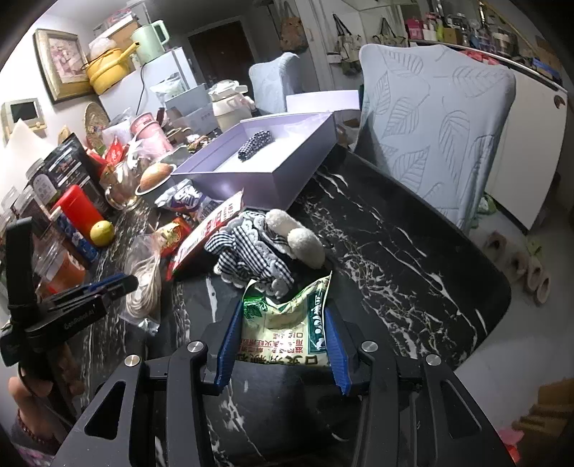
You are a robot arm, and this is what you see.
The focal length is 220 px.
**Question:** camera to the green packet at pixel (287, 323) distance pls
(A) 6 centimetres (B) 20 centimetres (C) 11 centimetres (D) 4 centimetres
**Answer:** C

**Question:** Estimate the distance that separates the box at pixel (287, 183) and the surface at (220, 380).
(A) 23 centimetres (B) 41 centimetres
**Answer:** A

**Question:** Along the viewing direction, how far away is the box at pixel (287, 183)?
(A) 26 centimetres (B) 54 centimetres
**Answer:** A

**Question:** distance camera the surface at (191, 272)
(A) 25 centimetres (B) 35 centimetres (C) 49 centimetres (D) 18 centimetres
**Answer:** A

